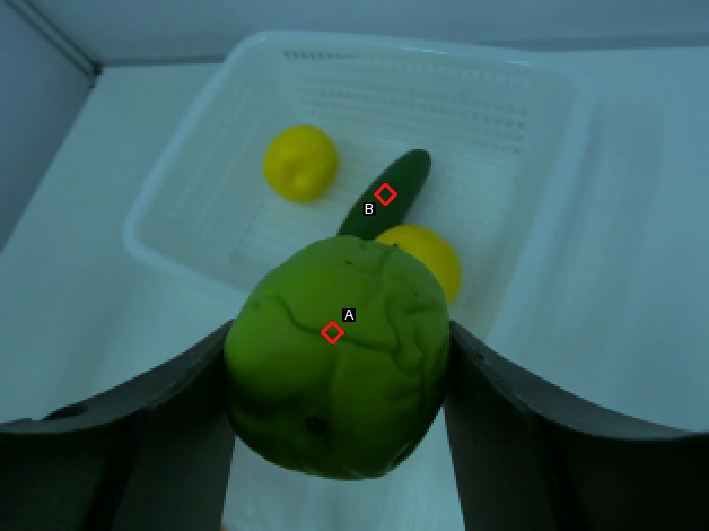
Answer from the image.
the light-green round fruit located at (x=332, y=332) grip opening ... 59mm
